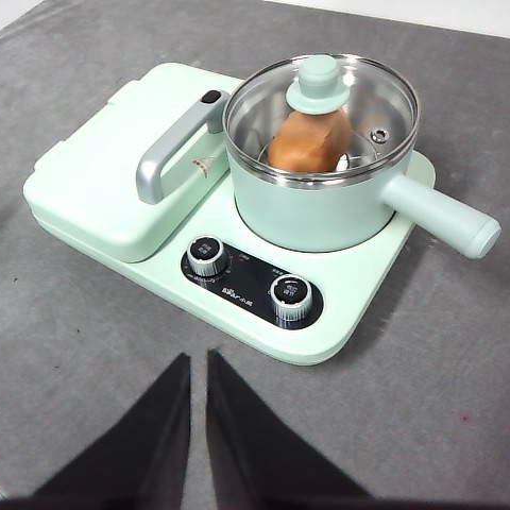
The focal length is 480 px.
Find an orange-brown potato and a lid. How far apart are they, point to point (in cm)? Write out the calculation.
Orange-brown potato: at (309, 142), depth ≈ 39.2 cm
Lid: at (309, 84), depth ≈ 36.1 cm
Difference in the image plane ≈ 3.8 cm
Depth difference = 39.2 - 36.1 = 3.1 cm
Distance = sqrt(difference in the image plane^2 + depth difference^2) = sqrt(3.8^2 + 3.1^2) = 4.9 cm
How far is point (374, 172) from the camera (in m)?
0.356
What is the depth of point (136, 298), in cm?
49.1
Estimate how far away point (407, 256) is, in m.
0.469
